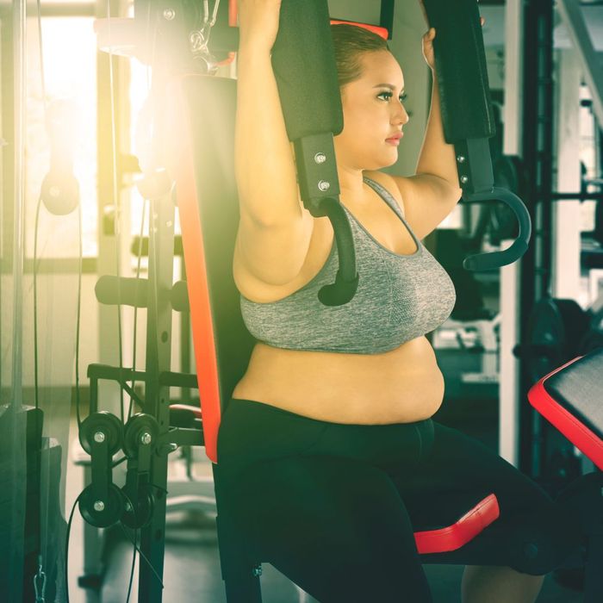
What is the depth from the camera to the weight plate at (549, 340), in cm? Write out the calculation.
Edge pixels: (562, 299), (531, 384)
Actual span across the line of sight ≈ 28.8 cm
Span in the image = √((562 - 531)² + (384 - 299)²) = 90 px
Focal length ≈ 1460 px
Depth = focal length × actual span / span in the image = 1460 × 28.8 / 90 = 467.2 cm
